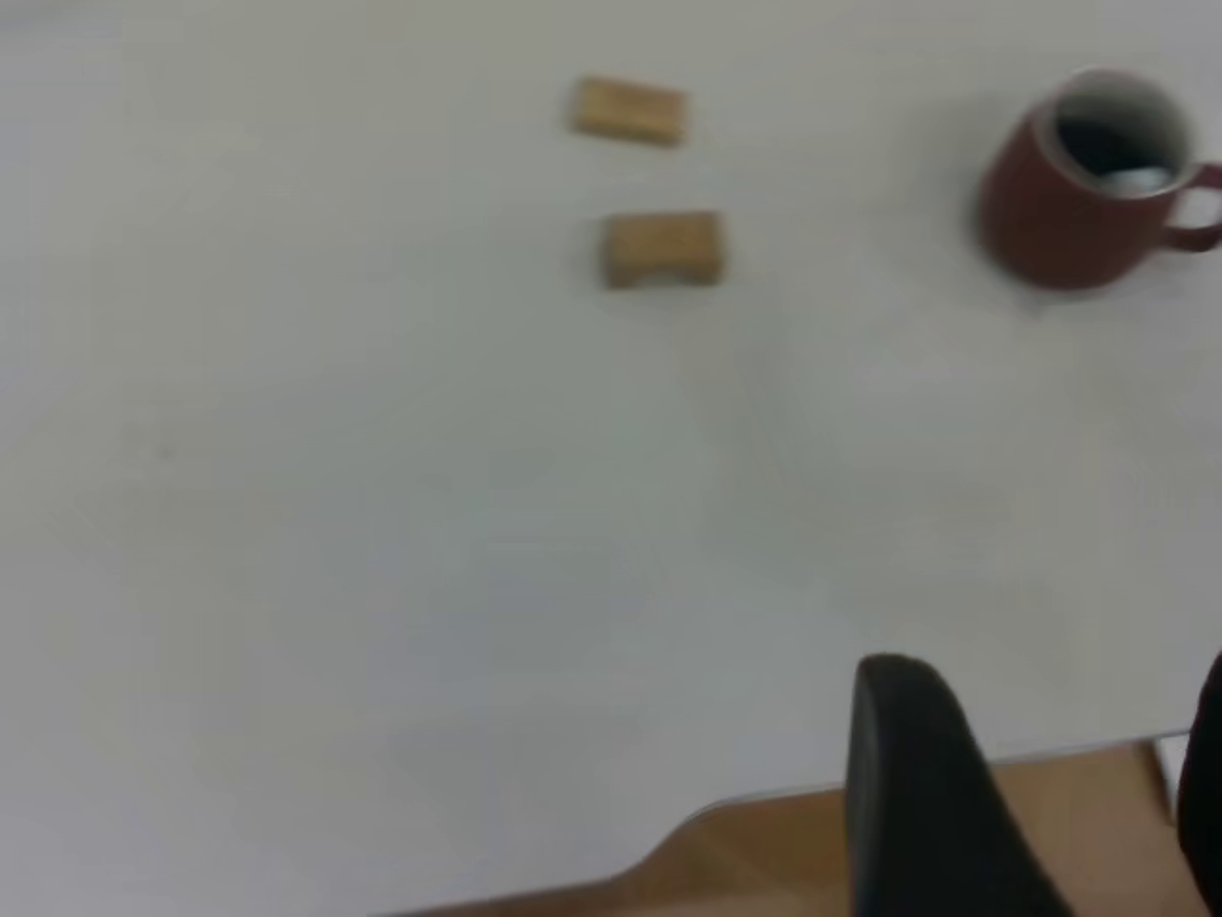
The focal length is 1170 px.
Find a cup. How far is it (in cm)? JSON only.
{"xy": [1077, 190], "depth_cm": 54.8}
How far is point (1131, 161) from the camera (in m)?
0.580
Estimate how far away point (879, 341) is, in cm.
60.3
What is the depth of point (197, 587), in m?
0.546
